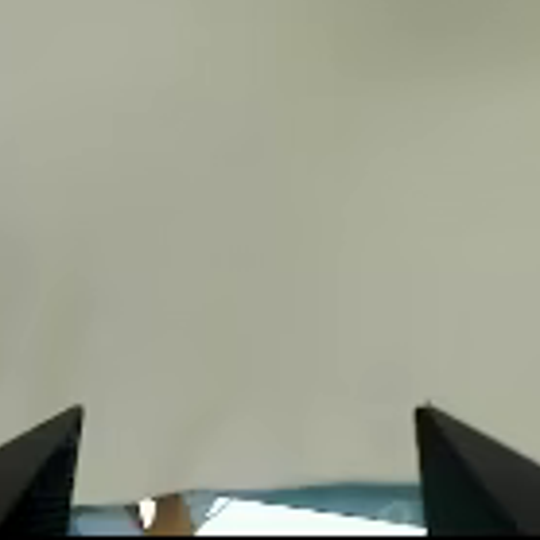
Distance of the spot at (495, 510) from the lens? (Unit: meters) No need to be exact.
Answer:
Roughly 0.15 meters from the viewpoint.
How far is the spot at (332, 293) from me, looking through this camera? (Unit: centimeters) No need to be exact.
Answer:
30 centimeters.
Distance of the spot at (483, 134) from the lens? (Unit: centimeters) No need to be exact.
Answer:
Its depth is about 25 centimeters.
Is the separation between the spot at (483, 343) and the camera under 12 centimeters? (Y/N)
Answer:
N
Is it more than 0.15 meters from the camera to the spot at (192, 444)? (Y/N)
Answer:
Y
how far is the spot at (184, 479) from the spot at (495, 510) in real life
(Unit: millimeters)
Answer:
I get 235 millimeters.
